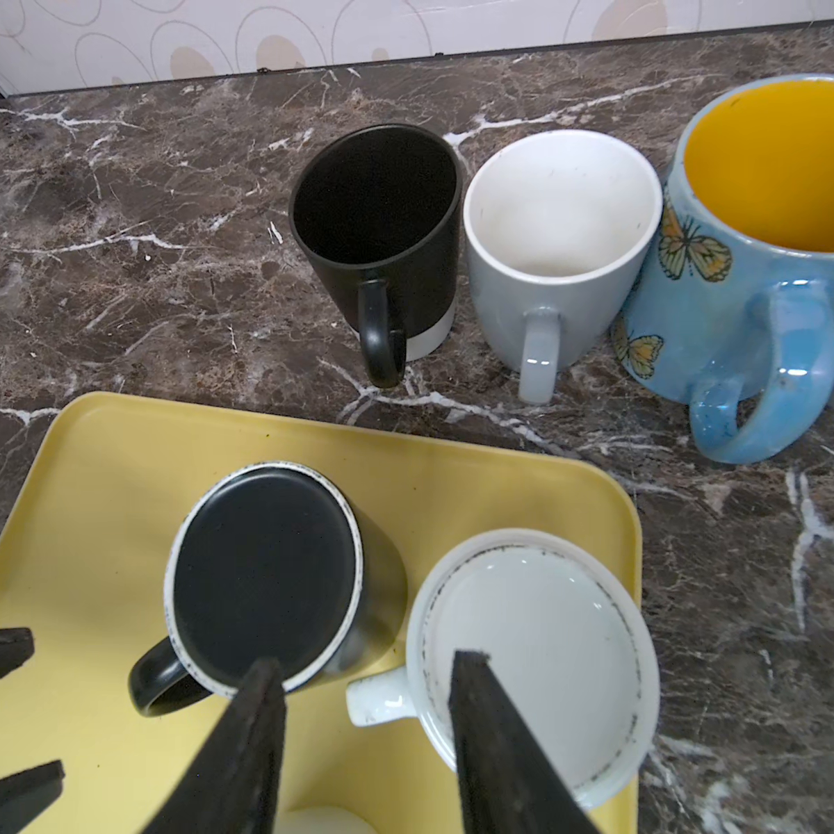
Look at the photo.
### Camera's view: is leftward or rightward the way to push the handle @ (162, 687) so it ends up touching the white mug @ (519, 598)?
rightward

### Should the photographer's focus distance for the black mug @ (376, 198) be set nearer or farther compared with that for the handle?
farther

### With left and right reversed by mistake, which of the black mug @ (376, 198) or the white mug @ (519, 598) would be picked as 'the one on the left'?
the white mug

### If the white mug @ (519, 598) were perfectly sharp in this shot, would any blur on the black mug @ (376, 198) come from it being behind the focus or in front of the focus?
behind the focus

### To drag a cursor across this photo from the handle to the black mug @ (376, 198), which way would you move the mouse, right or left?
right

